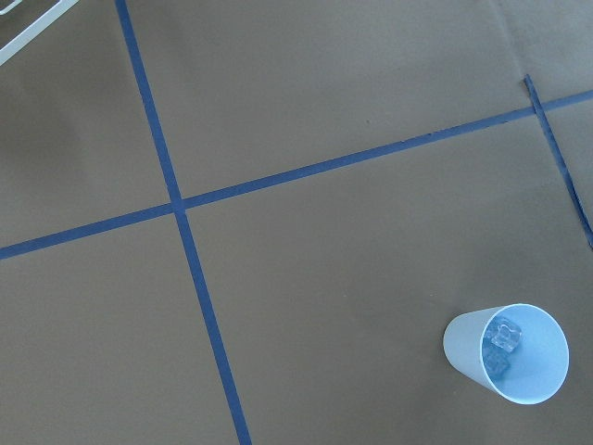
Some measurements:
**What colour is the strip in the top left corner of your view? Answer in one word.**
White

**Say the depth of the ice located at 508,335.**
Approximately 0.387 m.

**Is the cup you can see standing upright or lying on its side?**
The cup looks to be lying on its side, with its open end towards the lower right.

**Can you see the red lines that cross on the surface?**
There are lines crossing on the surface, but they are blue rather than red.

